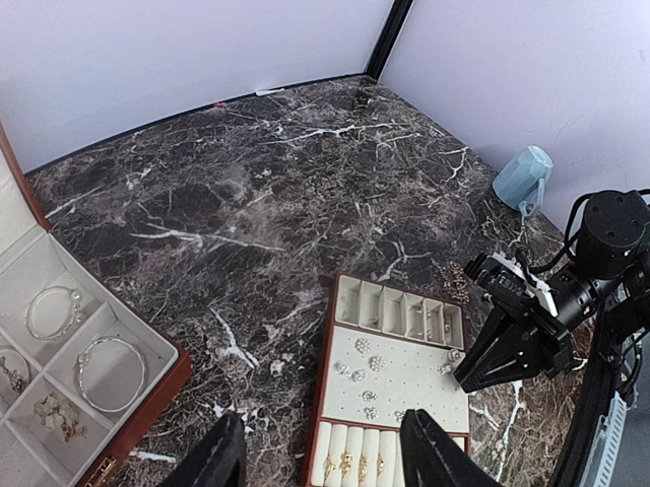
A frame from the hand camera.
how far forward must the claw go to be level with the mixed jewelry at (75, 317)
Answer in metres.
0.147 m
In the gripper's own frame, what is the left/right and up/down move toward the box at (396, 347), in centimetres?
7.3 cm right / 13.2 cm down
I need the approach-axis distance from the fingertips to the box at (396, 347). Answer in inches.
7.5 in
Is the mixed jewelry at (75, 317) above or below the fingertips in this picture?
above
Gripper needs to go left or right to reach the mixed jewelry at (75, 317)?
left
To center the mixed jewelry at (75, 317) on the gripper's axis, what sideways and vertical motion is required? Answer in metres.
0.221 m left / 0.078 m down
